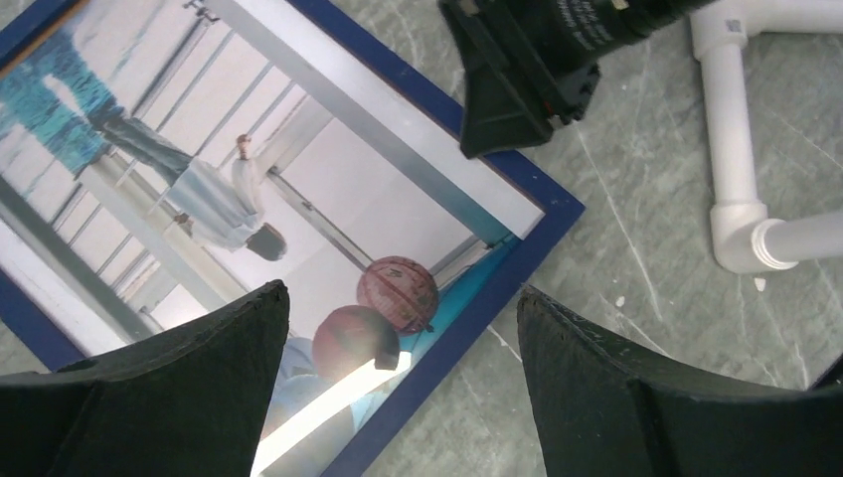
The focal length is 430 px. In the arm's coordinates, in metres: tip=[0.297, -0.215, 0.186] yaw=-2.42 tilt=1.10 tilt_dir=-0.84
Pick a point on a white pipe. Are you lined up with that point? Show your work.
White pipe: pixel (806, 238)
Going straight down, the gripper lands at: (413, 314)
Gap right in the image ~ 0.229 m
Gap up in the image ~ 0.042 m
Image right, in the arm's axes = (cos(yaw), sin(yaw)) = (cos(-2.42), sin(-2.42)) = (-0.751, -0.661)
Image up, in the arm's axes = (-sin(yaw), cos(yaw)) = (0.661, -0.751)
Move = gap right * image right + gap up * image up = 0.229 * (-0.751, -0.661) + 0.042 * (0.661, -0.751) = (-0.144, -0.183) m
Target = tip + move = (0.297, -0.215) + (-0.144, -0.183) = (0.153, -0.398) m
Length of the move = sqrt((-0.144)**2 + (-0.183)**2) = 0.233 m
Lined up (within 0.02 m)? 0.233 >= 0.02, so no
